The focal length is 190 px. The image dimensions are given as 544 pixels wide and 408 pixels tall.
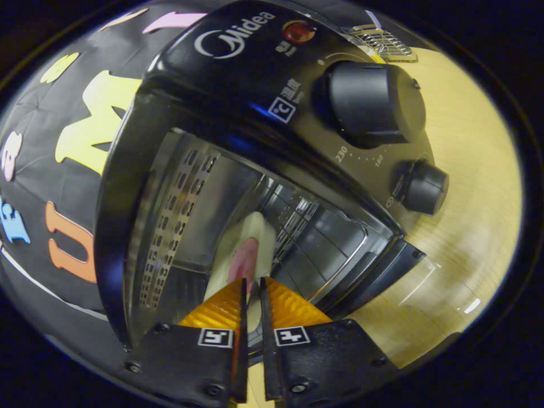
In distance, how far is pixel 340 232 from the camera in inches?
6.00

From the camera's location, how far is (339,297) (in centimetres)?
13.2

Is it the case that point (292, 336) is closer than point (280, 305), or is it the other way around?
point (292, 336)

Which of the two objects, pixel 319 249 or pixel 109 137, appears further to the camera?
pixel 109 137

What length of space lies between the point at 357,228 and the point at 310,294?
0.272ft

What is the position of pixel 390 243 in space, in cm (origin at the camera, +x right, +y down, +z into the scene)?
(9.6, 3.4, 12.0)

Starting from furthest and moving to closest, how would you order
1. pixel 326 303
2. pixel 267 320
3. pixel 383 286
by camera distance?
pixel 326 303, pixel 383 286, pixel 267 320

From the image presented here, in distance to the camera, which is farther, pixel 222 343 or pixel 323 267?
pixel 323 267

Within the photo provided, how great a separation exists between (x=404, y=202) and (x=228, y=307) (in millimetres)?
125

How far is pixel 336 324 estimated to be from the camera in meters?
0.065

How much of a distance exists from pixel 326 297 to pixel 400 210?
0.354ft

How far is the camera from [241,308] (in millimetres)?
88

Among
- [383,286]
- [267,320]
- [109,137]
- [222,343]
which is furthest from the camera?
[109,137]

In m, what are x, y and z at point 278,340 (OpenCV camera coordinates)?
(0.006, 0.067, 0.058)

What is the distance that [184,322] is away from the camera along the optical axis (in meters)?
0.068

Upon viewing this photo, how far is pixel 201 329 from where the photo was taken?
0.060 m

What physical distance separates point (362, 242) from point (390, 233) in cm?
2.5

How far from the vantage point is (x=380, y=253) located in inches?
4.83

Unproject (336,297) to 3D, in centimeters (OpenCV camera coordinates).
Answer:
(6.0, 9.1, 13.3)

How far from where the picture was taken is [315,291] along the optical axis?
0.494ft

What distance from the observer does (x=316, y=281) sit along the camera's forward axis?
0.504 feet

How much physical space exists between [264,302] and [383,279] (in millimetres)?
98

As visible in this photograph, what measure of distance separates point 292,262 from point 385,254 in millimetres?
100
